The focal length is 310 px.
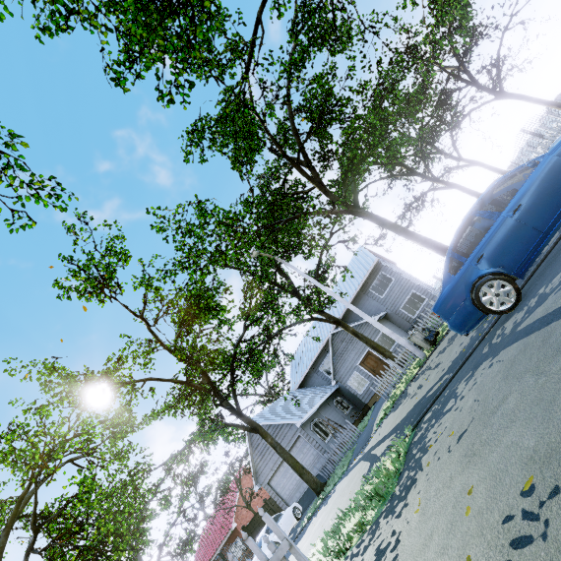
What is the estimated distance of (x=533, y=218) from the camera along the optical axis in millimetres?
4939

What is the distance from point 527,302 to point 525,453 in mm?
3243

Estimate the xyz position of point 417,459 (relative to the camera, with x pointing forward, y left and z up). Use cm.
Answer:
(447, -191, -247)

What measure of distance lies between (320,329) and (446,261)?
88.5 ft

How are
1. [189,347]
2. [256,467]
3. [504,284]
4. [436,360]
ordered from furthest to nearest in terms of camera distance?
1. [256,467]
2. [189,347]
3. [436,360]
4. [504,284]

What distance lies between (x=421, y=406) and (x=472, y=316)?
3.14m

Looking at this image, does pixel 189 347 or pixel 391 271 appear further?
pixel 391 271

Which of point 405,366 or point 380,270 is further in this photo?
point 380,270

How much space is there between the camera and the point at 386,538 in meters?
3.56

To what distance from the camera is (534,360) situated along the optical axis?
291 cm

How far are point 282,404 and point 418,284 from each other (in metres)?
15.5

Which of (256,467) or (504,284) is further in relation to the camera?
(256,467)

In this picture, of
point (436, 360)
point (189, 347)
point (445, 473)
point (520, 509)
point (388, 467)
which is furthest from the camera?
point (189, 347)

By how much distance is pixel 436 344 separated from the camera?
13.2 m

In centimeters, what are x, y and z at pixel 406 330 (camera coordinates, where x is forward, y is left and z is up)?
(2655, -1060, -412)

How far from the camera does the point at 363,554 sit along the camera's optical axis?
3.95 m

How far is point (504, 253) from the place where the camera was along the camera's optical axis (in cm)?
513

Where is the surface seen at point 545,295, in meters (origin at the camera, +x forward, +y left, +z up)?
(3.86, -3.24, -0.18)

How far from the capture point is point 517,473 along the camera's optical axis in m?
1.99

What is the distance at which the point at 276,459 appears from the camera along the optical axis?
23435mm

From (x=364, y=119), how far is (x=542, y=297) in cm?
1429

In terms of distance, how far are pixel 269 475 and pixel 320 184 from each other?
20984 millimetres

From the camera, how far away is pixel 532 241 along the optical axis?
4968 mm
